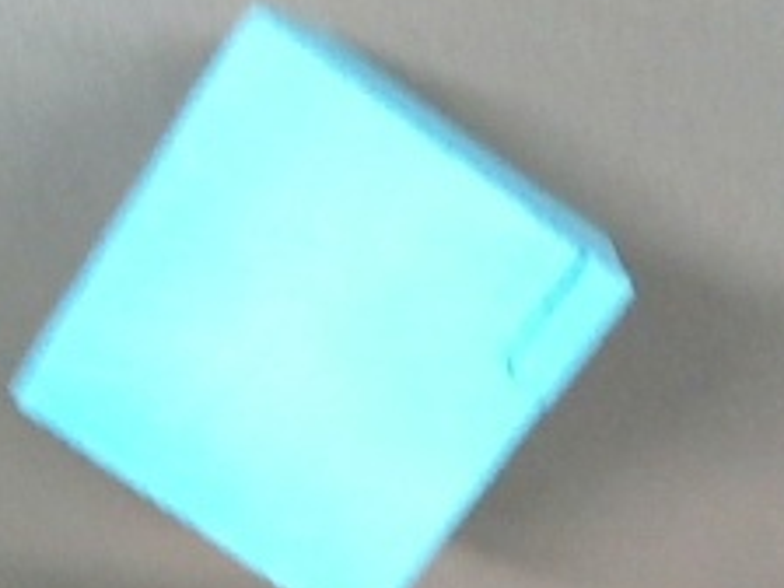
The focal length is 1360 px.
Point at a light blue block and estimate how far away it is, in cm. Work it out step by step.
Pixel: (327, 313)
Endpoints: (130, 193), (510, 456)
Apparent size = √((510 - 130)² + (456 - 193)²) = 462 px
True size ≈ 6.0 cm
Depth = focal length · true size / apparent size = 1360 · 6.0 / 462 = 17.7 cm
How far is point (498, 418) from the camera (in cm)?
17.9
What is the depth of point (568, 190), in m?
0.229
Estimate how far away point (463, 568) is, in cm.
24.7
